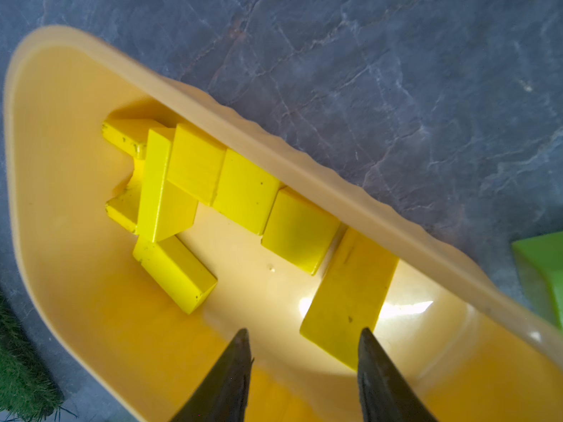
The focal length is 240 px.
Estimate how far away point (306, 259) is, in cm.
10.6
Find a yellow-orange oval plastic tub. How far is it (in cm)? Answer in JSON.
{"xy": [491, 367], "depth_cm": 11.1}
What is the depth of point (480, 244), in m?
0.113
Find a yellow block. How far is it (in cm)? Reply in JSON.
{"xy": [348, 300], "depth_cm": 11.0}
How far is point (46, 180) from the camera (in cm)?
11.6
